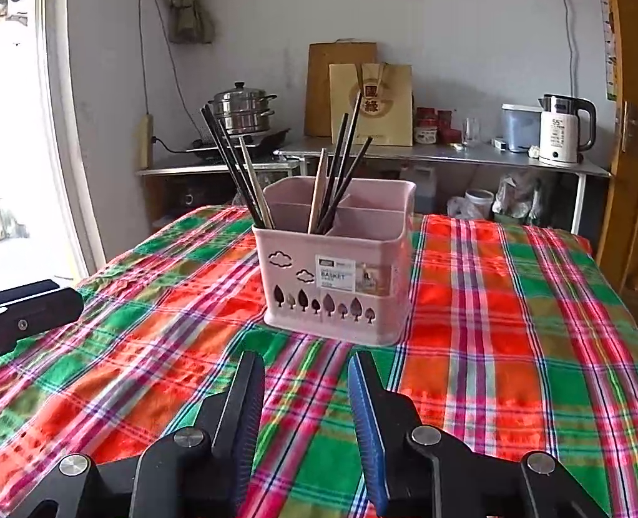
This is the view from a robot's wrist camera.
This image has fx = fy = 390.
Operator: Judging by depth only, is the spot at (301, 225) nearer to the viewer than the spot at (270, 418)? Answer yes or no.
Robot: no
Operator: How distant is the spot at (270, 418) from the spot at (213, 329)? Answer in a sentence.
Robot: A string stretched from the spot at (213, 329) to the spot at (270, 418) would measure 14.4 centimetres.
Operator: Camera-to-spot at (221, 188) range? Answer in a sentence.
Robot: From where the picture was taken, the spot at (221, 188) is about 159.4 centimetres away.
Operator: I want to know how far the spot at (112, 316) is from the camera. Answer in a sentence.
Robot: The spot at (112, 316) has a depth from the camera of 42.6 centimetres.
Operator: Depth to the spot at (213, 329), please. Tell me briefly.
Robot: The spot at (213, 329) is at a depth of 39.7 centimetres.
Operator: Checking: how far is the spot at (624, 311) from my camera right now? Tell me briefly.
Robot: The spot at (624, 311) is at a depth of 36.4 centimetres.
